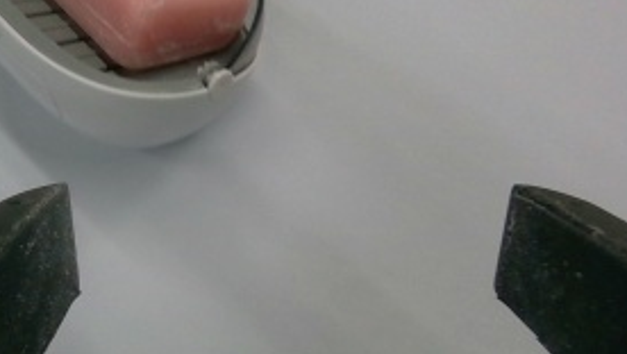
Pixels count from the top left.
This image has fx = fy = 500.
Compute the depth of the soap dish @ 107,80 in camera coordinates. (Unit: inches) A rough figure will do.
It's 5 in away.
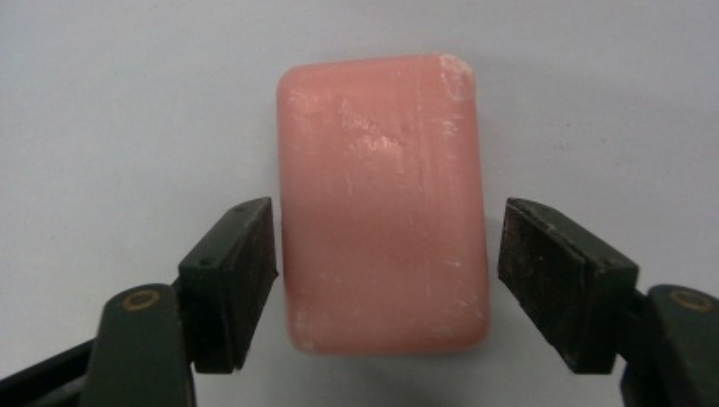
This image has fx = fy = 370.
Compute the depth of the pink soap bar @ 385,204 in camera coordinates. (Unit: inches) A rough figure will do.
It's 3 in away.
